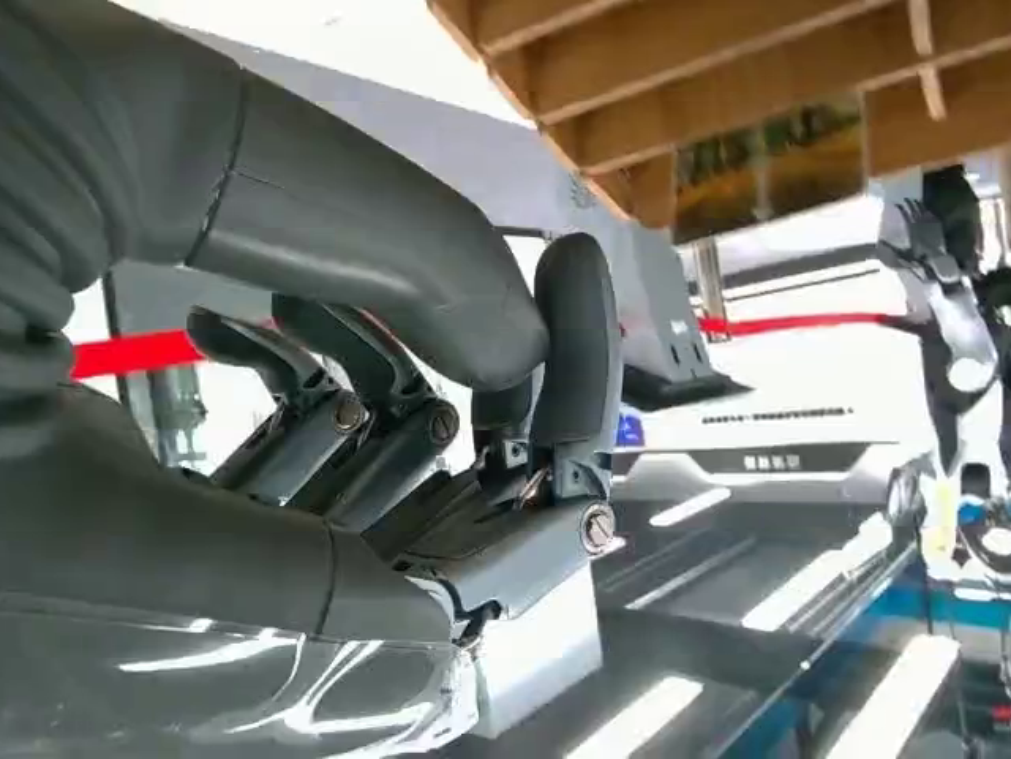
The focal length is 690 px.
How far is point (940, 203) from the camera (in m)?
1.86
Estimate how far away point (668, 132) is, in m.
0.20
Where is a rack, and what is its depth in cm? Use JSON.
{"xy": [828, 71], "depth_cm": 18.0}
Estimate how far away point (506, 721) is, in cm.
358.2
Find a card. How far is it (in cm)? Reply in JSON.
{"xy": [765, 151], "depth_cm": 18.8}
